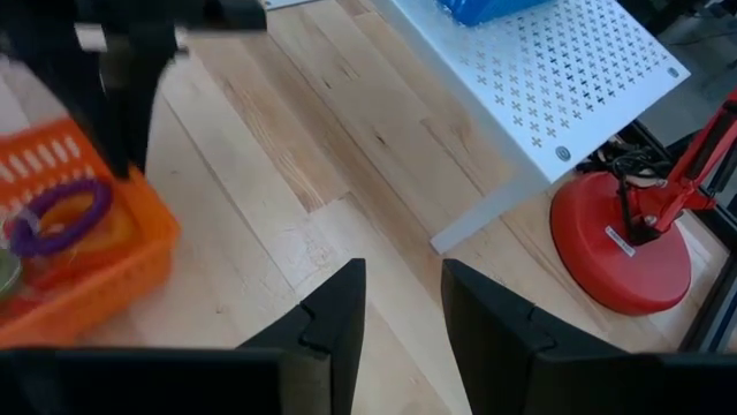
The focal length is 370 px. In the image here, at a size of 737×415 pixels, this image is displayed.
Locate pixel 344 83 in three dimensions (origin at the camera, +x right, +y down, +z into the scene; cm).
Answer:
(-2.5, -12.6, 37.6)

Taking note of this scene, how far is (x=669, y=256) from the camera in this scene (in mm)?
366

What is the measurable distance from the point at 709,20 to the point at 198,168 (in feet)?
11.71

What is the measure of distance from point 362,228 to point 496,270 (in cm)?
12.7

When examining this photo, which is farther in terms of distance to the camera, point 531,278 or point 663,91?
point 531,278

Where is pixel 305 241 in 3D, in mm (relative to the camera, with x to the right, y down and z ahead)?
(-50, 25, 292)

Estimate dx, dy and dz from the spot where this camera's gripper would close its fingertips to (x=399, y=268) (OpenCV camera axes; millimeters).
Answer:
(14, 29, 198)

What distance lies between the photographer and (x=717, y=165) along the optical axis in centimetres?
31.3

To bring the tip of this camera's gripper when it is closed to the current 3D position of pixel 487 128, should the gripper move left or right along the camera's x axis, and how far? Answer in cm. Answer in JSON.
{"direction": "right", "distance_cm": 5.9}

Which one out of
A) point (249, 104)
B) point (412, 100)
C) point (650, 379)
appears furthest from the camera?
point (412, 100)

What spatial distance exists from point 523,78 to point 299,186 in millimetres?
184

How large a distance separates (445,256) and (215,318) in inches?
7.34

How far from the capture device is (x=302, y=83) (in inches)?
14.17

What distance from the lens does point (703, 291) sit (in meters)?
0.40

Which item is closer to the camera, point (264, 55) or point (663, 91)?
point (663, 91)

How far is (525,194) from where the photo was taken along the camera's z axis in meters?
0.22

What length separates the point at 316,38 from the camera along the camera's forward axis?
392mm

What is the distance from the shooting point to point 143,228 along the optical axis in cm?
23.3

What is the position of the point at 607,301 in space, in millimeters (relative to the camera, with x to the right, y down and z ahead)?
(220, 85, 344)

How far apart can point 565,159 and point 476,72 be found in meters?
0.07

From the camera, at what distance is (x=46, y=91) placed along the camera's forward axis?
0.922ft

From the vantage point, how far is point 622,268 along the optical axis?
13.46 inches

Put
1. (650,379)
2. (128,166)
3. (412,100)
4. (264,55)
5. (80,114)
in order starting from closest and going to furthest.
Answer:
1. (650,379)
2. (80,114)
3. (128,166)
4. (264,55)
5. (412,100)

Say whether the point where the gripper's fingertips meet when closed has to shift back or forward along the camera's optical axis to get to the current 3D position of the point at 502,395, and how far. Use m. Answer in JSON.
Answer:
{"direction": "back", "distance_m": 0.041}

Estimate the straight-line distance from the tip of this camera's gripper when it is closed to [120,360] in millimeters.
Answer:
82

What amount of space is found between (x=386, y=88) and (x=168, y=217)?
0.26 m

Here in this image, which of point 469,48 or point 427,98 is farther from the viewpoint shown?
point 427,98
